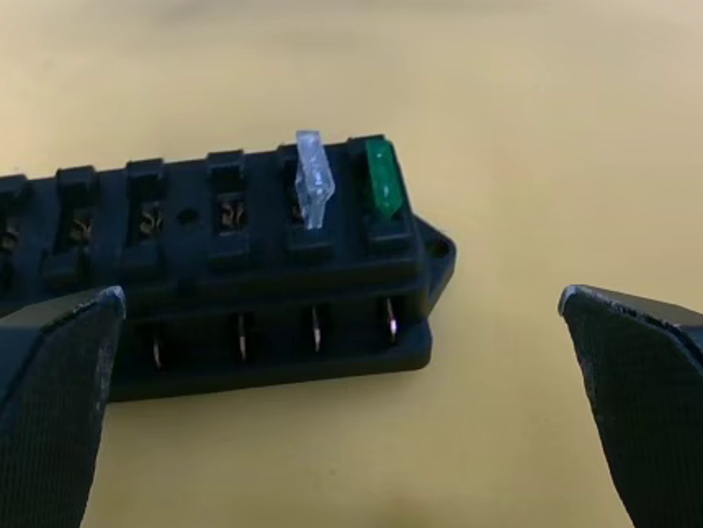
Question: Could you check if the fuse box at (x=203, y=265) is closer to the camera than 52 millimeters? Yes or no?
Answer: no

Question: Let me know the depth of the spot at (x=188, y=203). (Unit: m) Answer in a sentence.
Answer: The camera sees the spot at (x=188, y=203) at a depth of 0.130 meters.

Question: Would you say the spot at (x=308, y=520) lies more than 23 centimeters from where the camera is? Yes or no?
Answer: no

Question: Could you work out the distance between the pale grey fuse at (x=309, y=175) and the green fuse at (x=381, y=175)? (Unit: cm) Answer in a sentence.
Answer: A straight line from the pale grey fuse at (x=309, y=175) to the green fuse at (x=381, y=175) would be 1.5 centimeters long.

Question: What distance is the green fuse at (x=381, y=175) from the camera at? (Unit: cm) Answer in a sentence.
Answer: The green fuse at (x=381, y=175) lies at roughly 12.8 centimeters from the camera.

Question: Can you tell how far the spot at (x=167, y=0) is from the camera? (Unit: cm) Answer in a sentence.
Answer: The distance from the camera to the spot at (x=167, y=0) is 22.2 centimeters.

